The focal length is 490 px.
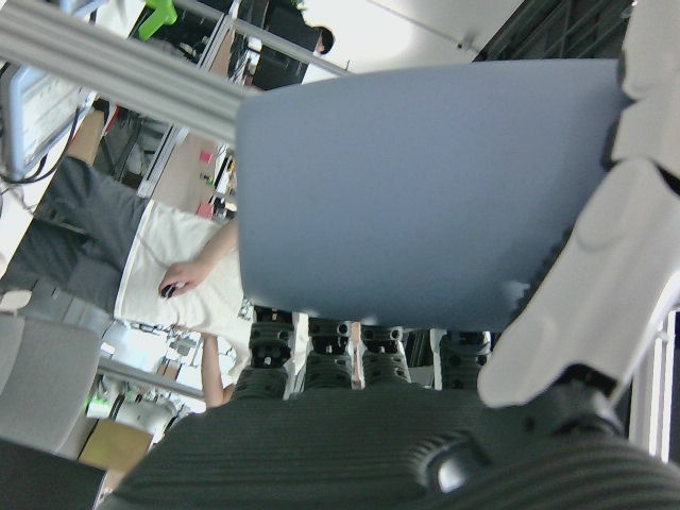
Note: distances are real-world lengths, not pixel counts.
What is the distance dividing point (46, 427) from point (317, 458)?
1.851 meters

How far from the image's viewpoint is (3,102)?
2.658ft

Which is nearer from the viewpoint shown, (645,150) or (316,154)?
(645,150)

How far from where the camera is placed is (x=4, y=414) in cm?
156.3

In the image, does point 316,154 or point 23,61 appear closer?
point 316,154

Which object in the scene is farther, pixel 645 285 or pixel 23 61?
pixel 23 61

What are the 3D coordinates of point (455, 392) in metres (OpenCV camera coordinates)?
(0.025, 0.030, 0.110)

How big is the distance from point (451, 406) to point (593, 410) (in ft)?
0.118

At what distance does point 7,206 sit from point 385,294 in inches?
43.20

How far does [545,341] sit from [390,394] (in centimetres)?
4.2

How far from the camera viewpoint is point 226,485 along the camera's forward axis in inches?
3.57

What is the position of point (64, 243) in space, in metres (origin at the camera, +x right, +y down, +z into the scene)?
(-0.786, -0.042, 1.394)

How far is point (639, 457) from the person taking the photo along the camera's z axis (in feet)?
0.233

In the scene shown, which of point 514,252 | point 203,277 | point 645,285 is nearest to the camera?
point 645,285

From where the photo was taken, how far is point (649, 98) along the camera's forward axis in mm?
85

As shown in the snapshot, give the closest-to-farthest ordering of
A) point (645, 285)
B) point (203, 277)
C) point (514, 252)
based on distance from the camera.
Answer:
point (645, 285) < point (514, 252) < point (203, 277)

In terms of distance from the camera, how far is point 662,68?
0.087 meters

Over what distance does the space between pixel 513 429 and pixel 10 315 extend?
1.826 metres

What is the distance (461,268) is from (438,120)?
0.109 ft

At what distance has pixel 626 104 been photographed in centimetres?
9.8

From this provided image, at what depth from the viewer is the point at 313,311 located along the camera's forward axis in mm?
139

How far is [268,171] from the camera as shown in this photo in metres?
0.118

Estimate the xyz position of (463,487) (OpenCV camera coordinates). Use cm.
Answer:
(1.8, 3.4, 7.3)
